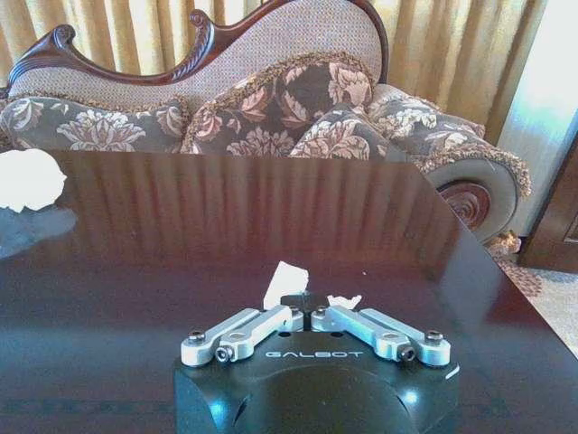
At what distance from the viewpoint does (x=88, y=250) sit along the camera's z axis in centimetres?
30.7

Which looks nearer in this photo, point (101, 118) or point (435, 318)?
point (435, 318)

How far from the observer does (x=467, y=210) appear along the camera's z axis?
2.944 ft

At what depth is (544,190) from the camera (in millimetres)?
1536

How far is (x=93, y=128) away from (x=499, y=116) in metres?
2.248

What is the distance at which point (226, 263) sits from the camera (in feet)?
0.986

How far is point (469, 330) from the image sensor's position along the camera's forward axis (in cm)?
25.0

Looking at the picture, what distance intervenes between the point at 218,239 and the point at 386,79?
150.1cm

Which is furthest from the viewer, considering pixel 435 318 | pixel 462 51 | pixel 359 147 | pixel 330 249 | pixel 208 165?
pixel 462 51

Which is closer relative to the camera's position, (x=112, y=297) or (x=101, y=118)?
(x=112, y=297)

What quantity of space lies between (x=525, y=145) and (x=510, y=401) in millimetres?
1833

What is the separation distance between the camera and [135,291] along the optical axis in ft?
0.883

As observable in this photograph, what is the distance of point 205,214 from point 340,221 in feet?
0.456

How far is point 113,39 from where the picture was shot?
1.933 metres

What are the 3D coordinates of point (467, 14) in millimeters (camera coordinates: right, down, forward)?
(975, -1096, 1875)

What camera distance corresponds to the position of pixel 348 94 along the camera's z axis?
1.303 meters

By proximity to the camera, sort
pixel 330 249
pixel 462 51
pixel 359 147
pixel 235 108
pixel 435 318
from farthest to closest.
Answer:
pixel 462 51
pixel 235 108
pixel 359 147
pixel 330 249
pixel 435 318

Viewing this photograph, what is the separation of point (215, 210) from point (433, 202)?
25.1 cm

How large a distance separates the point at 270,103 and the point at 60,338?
121.7 centimetres

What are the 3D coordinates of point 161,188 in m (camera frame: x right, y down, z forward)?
(-0.143, -0.036, 0.408)

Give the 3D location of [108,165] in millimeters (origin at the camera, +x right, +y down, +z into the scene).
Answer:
(-227, -70, 455)

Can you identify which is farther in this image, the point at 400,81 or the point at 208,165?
the point at 400,81

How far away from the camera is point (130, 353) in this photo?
0.731 ft
